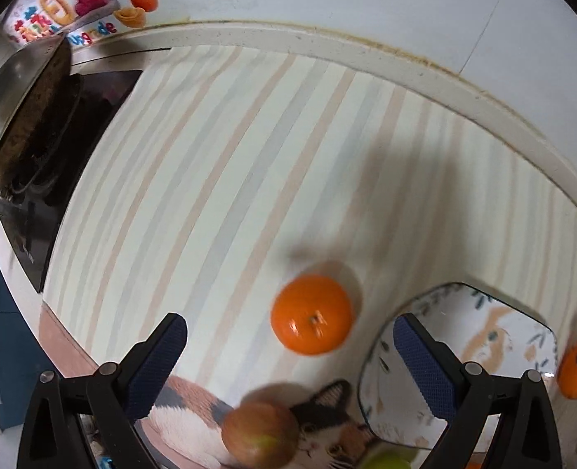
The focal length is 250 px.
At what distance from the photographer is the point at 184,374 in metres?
0.221

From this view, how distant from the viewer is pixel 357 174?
9.60 inches

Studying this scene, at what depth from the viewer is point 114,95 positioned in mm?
307

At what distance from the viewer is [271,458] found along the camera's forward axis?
0.467 ft

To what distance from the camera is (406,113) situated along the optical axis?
25.2 cm

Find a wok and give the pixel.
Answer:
(3, 114)

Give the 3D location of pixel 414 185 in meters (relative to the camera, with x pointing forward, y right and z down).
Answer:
(0.237, 0.130, -0.052)

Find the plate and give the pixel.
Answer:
[469, 332]

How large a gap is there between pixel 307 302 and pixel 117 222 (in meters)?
0.245

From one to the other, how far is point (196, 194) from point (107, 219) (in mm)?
135

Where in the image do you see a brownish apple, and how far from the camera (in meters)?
[260, 435], 0.150 meters

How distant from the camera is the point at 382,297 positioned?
220 mm

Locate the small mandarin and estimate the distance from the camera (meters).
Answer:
[312,314], 0.177 meters

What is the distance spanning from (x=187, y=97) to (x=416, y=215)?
0.314m

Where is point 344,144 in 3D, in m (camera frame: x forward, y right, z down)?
(0.251, 0.059, -0.095)

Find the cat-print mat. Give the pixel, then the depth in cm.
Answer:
(188, 423), 20.9 cm

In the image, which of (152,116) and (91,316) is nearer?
(91,316)

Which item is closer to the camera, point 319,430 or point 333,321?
point 333,321

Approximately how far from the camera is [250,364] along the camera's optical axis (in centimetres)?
21.9

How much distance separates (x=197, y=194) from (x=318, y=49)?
0.237 meters

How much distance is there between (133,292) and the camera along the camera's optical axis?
0.242 metres

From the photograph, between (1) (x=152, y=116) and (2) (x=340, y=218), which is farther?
(1) (x=152, y=116)
